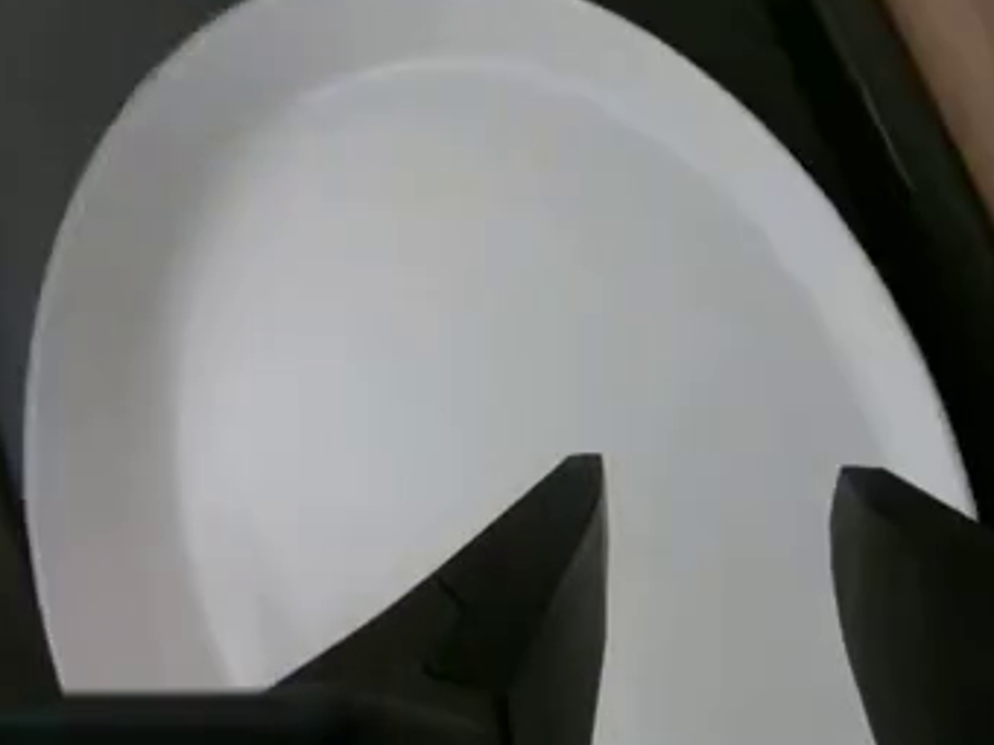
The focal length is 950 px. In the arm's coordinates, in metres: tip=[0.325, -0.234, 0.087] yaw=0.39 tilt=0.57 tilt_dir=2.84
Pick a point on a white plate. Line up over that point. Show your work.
White plate: pixel (454, 255)
Going straight down, the gripper lands at: (884, 429)
Gap right in the image ~ -0.125 m
Gap up in the image ~ 0.041 m
Image right, in the arm's axes = (cos(yaw), sin(yaw)) = (cos(0.39), sin(0.39)) = (0.925, 0.380)
Image up, in the arm's axes = (-sin(yaw), cos(yaw)) = (-0.380, 0.925)
Move = gap right * image right + gap up * image up = -0.125 * (0.925, 0.380) + 0.041 * (-0.380, 0.925) = (-0.131, -0.010) m
Target = tip + move = (0.325, -0.234) + (-0.131, -0.010) = (0.194, -0.244) m
Length of the move = sqrt((-0.131)**2 + (-0.010)**2) = 0.131 m
Already lined up (within 0.02 m)? 0.131 >= 0.02, so no
